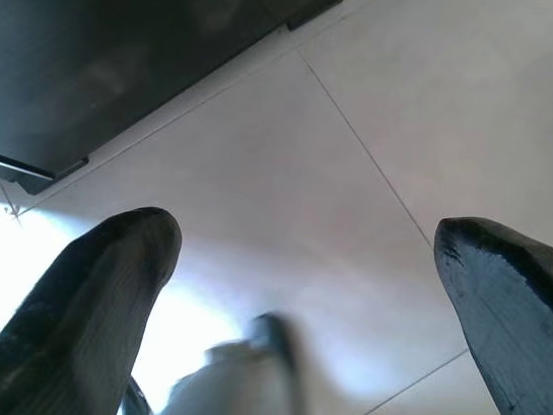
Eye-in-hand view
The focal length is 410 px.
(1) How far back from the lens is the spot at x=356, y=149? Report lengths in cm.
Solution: approx. 67.6 cm
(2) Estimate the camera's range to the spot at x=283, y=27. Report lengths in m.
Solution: approx. 0.708 m
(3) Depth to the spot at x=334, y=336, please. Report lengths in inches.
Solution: approx. 25.5 in
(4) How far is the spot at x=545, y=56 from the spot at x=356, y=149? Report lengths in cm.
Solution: approx. 48.6 cm
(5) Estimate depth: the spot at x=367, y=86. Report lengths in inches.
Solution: approx. 27.0 in
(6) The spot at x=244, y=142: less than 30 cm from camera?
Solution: nope
